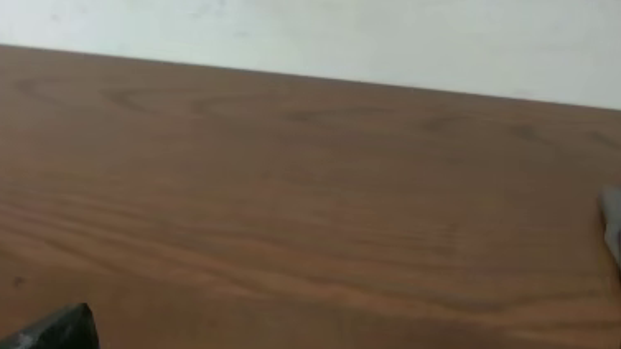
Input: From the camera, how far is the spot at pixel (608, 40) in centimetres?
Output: 50.5 centimetres
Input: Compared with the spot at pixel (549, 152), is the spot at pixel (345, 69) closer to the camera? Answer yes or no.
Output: no
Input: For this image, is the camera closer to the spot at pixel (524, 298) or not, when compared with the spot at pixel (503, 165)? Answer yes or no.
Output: yes
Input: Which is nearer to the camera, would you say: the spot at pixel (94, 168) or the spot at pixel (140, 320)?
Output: the spot at pixel (140, 320)
